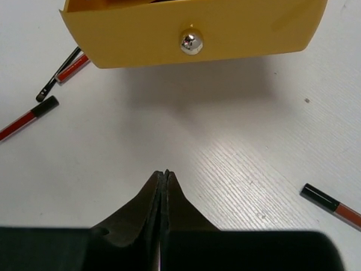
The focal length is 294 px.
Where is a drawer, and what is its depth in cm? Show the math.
Position in the image: (236, 25)
Edge pixels: (61, 15), (322, 15)
Apparent size = 322 - 61 = 261 px
Actual size ≈ 22.1 cm
Depth = focal length * actual size / apparent size = 294 * 22.1 / 261 = 24.9 cm
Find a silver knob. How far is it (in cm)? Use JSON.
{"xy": [190, 41], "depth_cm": 25.8}
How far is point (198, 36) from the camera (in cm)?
25.8
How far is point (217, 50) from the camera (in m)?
0.28
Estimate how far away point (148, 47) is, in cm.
28.1
